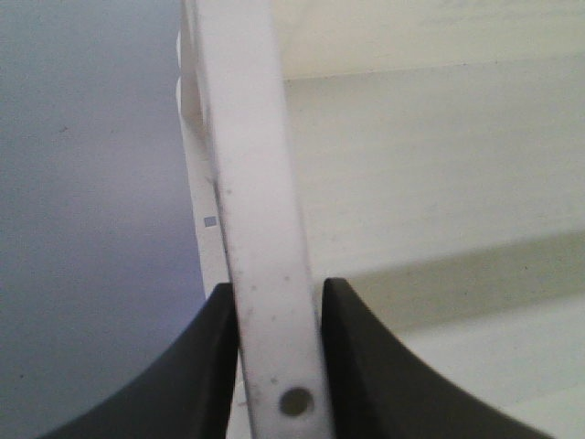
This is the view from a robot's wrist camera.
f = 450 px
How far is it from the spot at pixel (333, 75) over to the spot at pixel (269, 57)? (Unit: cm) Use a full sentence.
Between the spot at pixel (333, 75) and the spot at pixel (269, 57), the distance is 24.2 centimeters.

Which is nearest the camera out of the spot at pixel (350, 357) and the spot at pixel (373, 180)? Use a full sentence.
Of the spot at pixel (350, 357) and the spot at pixel (373, 180), the one in front from the camera's view is the spot at pixel (350, 357).

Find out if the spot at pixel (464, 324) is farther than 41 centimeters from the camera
no

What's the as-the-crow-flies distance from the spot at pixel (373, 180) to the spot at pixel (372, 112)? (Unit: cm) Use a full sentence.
The straight-line distance between the spot at pixel (373, 180) and the spot at pixel (372, 112) is 5.1 centimeters.

